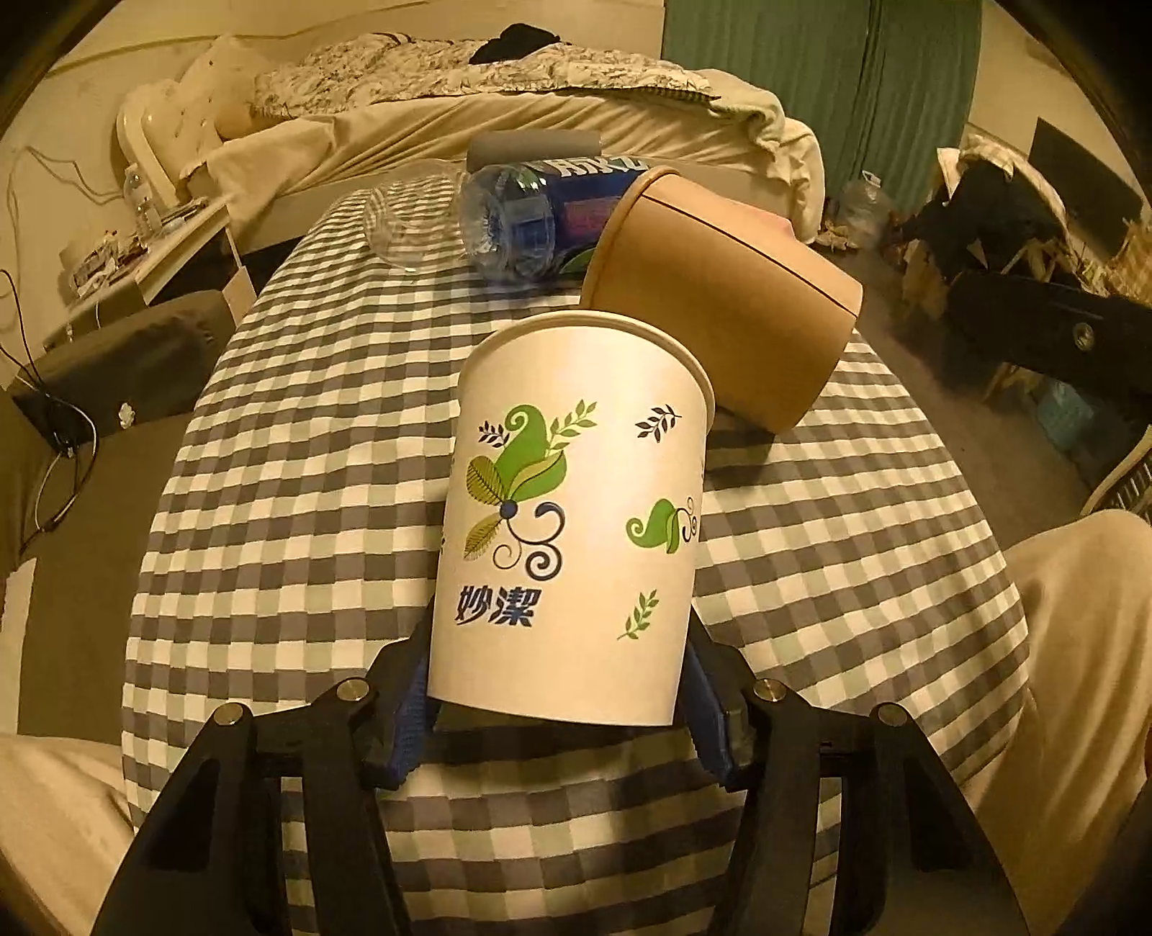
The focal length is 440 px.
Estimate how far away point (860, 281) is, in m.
1.500
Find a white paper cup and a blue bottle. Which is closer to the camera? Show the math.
White paper cup: at (566, 573), depth ≈ 7.6 cm
Blue bottle: at (530, 219), depth ≈ 18.5 cm
Comparison: 7.6 < 18.5
Closer to the camera: white paper cup
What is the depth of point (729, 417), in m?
0.176
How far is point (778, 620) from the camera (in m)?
0.125
